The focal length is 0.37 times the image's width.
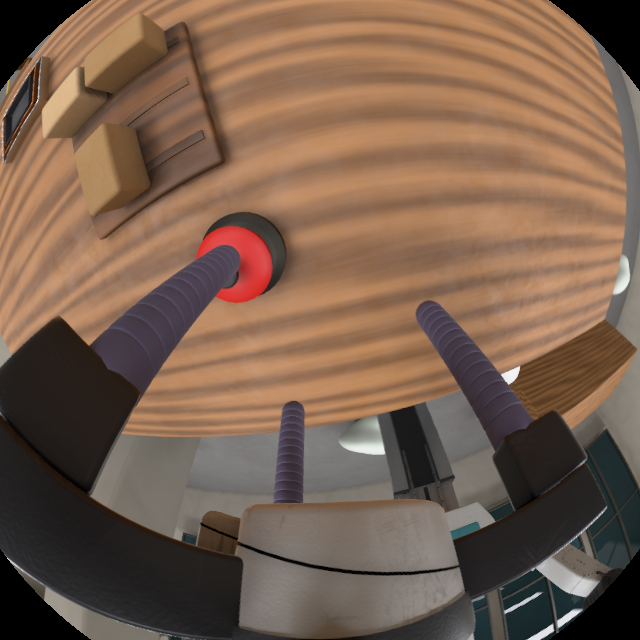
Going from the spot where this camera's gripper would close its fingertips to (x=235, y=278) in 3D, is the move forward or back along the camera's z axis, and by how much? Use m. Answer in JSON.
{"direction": "forward", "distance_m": 0.065}

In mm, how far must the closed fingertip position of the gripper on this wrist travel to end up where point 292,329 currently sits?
184

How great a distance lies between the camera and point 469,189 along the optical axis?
8.70 inches

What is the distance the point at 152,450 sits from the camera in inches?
33.96

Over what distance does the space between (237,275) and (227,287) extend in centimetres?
1.6

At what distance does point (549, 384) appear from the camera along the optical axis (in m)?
1.196

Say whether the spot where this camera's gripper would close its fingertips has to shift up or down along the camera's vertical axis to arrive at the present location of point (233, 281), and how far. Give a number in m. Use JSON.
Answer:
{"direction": "up", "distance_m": 0.043}

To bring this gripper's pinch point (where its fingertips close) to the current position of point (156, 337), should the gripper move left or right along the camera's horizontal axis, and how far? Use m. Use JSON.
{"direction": "left", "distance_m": 0.036}

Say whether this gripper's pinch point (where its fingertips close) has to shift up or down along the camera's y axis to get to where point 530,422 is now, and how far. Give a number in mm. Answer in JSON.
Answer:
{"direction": "down", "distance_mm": 25}

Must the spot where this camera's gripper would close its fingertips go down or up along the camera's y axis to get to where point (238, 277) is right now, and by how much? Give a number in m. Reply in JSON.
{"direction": "up", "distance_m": 0.047}

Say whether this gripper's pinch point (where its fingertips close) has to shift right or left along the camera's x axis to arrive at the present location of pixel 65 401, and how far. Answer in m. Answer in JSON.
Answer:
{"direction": "left", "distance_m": 0.039}

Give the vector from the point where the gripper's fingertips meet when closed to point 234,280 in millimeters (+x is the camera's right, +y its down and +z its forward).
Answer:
(-77, -44, 65)

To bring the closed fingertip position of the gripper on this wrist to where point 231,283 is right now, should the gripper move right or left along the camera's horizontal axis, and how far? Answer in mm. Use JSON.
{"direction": "left", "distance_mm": 80}

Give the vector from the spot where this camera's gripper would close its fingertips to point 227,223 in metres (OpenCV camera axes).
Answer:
(-0.098, -0.111, 0.086)

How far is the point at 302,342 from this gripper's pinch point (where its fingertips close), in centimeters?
19.4

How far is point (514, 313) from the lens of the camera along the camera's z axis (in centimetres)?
31.6

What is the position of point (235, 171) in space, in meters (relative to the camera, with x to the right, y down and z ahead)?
(-0.093, -0.163, 0.213)

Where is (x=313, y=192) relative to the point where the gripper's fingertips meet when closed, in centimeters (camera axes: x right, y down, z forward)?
(-0.6, -14.5, 9.0)
